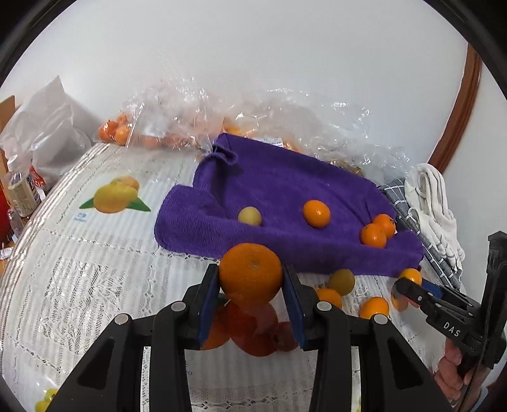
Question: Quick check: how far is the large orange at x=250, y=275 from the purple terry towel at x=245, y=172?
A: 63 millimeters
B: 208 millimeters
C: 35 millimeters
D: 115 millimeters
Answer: B

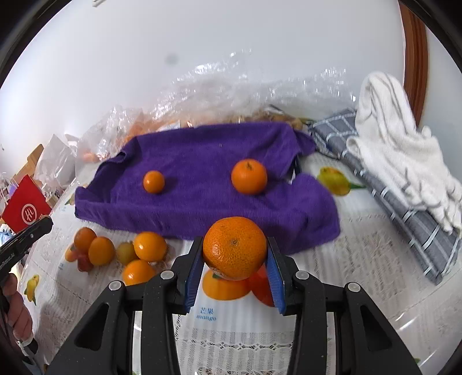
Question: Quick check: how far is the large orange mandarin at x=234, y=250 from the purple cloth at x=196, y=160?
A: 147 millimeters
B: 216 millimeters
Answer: B

